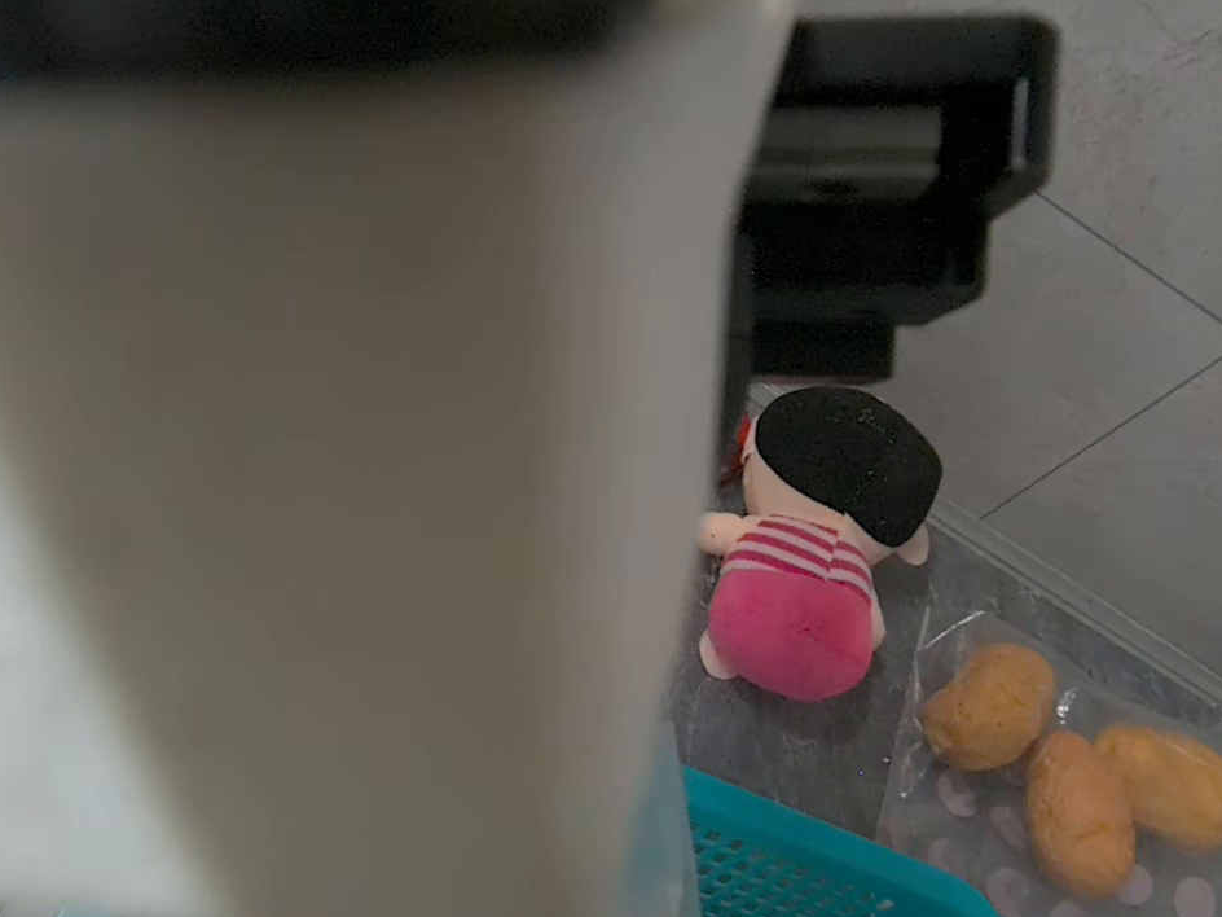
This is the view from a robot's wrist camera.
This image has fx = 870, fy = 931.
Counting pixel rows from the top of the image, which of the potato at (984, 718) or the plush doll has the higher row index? the potato
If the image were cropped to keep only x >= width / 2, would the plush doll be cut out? no
